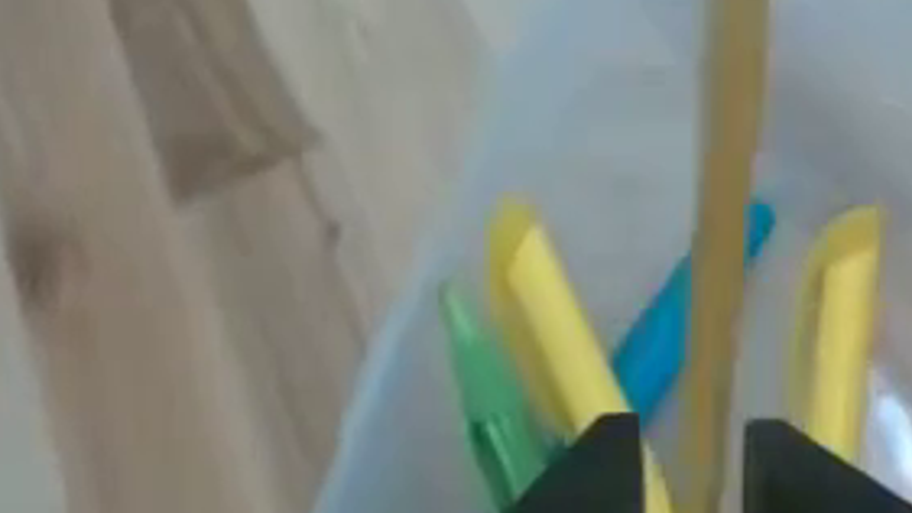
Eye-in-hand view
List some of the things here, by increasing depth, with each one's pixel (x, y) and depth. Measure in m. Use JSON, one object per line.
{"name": "blue marker", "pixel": [647, 362], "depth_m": 0.222}
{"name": "yellow highlighter", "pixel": [838, 293], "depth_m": 0.222}

